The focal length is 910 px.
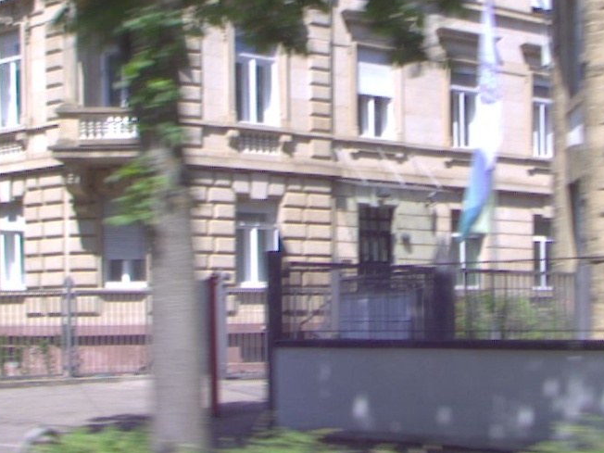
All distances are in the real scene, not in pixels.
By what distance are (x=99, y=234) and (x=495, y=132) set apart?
11304 millimetres

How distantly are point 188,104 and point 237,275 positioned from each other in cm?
1578

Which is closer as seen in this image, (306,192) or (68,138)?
(68,138)

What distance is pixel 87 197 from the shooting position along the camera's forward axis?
2045cm

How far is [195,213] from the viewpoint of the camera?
571cm

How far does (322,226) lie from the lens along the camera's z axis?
72.7ft

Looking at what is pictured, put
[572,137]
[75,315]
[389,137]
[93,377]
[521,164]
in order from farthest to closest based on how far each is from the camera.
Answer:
[521,164], [389,137], [75,315], [93,377], [572,137]

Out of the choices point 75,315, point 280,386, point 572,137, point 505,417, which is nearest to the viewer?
point 505,417

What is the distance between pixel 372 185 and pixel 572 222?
7190 millimetres

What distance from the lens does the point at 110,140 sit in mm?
19655

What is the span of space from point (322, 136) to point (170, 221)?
55.5 feet

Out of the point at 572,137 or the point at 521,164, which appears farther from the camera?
the point at 521,164

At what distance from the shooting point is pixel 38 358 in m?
20.9

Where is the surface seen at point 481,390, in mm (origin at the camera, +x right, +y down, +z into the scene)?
(1739, 1517, 8624)

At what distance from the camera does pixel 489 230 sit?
1192cm

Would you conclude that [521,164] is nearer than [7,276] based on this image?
No

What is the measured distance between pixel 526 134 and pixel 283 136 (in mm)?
7832

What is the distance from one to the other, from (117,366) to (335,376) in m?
11.5

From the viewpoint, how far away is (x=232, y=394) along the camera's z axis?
1510 centimetres

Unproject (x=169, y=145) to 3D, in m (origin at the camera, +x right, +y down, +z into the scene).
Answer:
(-0.80, -0.46, 5.70)

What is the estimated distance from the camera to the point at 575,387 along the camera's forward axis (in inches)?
320

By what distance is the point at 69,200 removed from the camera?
20.7 m

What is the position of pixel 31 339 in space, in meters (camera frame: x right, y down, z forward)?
(-5.54, 2.25, 18.79)
